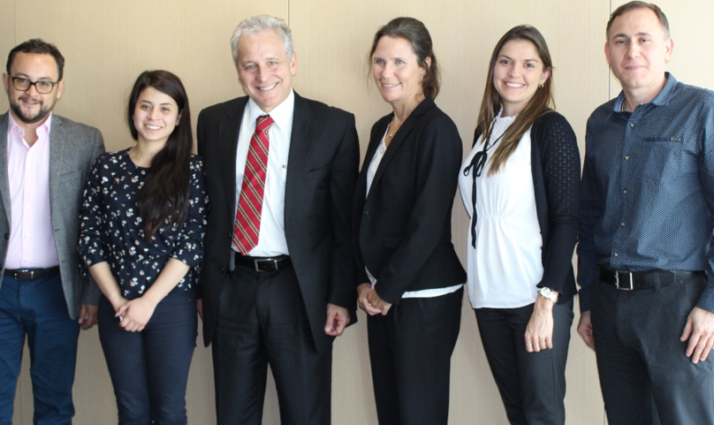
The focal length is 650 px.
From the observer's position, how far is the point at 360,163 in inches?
108

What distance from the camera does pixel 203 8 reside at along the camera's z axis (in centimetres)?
301

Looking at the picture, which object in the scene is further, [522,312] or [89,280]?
[89,280]

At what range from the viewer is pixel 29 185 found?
8.39 ft

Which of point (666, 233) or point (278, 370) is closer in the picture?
point (666, 233)

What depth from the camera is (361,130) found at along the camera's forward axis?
2885 millimetres

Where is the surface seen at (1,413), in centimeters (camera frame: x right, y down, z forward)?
(-142, 80, 259)

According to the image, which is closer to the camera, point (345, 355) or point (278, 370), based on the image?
point (278, 370)

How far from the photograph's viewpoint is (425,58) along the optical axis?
238 cm

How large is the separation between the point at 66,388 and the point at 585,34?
253 cm

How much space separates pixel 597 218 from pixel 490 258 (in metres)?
0.40

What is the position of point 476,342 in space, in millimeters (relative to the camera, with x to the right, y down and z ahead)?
(513, 557, 2794)

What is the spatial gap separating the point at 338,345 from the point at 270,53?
133 cm

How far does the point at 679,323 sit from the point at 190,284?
5.33 ft

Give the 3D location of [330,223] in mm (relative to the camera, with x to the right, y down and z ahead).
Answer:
(-102, 40, 2463)

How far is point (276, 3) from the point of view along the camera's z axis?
115 inches

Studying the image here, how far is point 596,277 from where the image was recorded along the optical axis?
2.17m

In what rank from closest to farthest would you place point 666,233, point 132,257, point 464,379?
point 666,233 < point 132,257 < point 464,379

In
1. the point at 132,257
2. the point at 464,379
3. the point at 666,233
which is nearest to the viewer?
the point at 666,233

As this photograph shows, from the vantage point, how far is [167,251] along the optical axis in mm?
2327

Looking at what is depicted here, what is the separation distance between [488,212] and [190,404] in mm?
1801

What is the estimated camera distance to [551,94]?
7.37ft

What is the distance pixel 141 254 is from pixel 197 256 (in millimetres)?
192
